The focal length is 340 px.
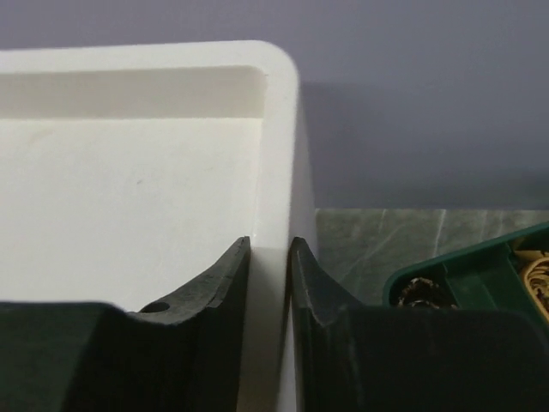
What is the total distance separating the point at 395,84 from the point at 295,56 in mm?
73

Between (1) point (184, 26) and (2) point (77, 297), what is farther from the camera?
(1) point (184, 26)

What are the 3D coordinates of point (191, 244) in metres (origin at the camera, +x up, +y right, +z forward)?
(-0.020, -0.045, 0.168)

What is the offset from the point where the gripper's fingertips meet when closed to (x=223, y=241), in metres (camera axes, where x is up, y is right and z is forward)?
(0.000, -0.023, 0.017)

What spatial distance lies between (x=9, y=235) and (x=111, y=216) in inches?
2.30

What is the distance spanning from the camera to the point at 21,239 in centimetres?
18.0

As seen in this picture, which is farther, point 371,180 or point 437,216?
point 437,216

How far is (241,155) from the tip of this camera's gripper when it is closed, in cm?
5.7

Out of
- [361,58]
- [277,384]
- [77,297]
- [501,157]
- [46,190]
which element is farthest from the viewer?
[501,157]

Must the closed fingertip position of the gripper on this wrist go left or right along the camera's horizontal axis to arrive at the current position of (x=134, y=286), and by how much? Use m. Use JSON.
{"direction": "left", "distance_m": 0.067}

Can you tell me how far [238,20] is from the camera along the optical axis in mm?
198

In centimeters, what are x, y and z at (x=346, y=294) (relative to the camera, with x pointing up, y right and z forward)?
(-2.3, 1.6, 8.6)

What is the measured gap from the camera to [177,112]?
0.188m

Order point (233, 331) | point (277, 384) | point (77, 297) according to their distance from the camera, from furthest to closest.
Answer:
point (77, 297), point (277, 384), point (233, 331)

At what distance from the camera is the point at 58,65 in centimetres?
17.2

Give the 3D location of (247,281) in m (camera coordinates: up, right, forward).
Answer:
(-0.028, -0.012, 0.122)

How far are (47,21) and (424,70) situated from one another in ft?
0.796

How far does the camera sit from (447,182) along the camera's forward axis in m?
0.346

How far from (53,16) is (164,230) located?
15.7cm

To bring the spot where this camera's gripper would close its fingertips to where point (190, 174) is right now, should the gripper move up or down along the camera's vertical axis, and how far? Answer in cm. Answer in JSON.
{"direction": "up", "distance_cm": 3.4}

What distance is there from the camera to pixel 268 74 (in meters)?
0.156

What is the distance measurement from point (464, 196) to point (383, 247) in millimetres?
104

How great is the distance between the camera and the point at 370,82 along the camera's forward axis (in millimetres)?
234

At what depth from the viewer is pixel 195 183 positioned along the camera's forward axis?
179 millimetres

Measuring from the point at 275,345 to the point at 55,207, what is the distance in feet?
0.480

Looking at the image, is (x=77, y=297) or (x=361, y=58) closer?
(x=77, y=297)

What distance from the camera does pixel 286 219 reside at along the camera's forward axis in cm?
13.4
